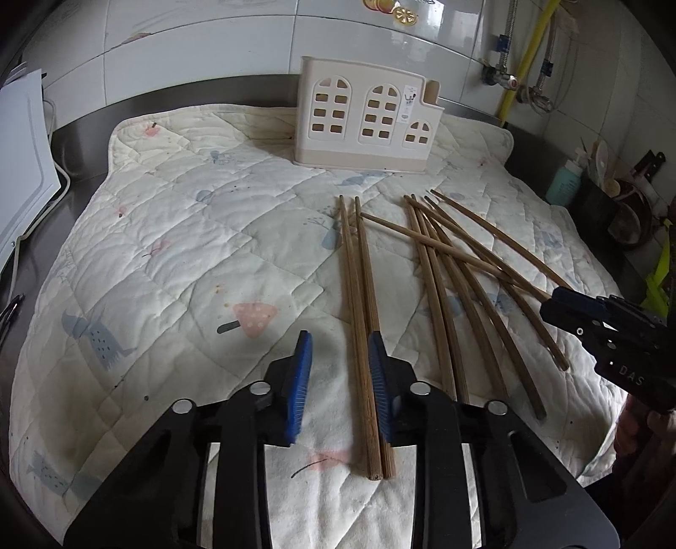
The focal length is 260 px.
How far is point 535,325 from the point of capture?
0.567ft

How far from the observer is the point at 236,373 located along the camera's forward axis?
0.407ft

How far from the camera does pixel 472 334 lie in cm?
16.2

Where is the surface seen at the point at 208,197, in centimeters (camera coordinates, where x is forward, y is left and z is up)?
(23.3, 13.5, 7.7)

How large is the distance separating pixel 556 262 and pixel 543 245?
3.1cm

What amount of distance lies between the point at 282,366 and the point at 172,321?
0.092 metres

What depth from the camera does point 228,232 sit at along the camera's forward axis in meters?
0.200

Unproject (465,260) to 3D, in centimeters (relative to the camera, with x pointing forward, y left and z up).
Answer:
(20.9, -10.9, 1.1)

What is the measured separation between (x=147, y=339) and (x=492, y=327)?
0.235 metres

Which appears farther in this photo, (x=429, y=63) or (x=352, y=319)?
(x=429, y=63)

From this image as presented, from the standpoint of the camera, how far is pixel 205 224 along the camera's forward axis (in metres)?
0.204

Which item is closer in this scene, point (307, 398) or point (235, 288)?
point (307, 398)

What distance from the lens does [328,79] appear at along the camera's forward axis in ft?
0.755

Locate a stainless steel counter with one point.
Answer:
(80, 143)

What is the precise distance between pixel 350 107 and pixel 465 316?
9.93 inches

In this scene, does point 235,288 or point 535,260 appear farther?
point 535,260

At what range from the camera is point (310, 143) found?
28.9 cm

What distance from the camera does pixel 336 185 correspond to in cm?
27.9
